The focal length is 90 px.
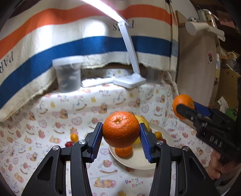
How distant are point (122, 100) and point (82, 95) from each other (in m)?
0.14

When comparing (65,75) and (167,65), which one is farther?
(167,65)

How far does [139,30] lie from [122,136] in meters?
0.33

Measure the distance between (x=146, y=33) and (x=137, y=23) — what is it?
0.172 ft

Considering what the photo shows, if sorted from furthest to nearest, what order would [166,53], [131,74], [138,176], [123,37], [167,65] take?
[131,74], [167,65], [166,53], [123,37], [138,176]

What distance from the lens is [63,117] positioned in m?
0.25

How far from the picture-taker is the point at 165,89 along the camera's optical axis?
1.290 ft

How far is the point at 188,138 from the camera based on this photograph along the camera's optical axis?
0.885ft

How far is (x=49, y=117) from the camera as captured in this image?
0.763 feet

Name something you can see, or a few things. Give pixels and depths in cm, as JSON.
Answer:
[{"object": "cream plate", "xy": [135, 163], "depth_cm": 19.2}]

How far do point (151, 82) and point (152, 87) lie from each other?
3.9 cm

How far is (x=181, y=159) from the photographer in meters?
0.05

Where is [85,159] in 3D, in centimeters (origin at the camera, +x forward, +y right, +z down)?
(6.2, -2.9, 4.9)

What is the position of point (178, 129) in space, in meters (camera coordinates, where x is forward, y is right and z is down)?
(0.324, 0.253, 0.124)

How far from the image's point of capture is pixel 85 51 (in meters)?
0.26

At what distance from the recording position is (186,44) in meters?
0.29

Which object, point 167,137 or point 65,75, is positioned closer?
point 65,75

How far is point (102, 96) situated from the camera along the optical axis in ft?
0.94
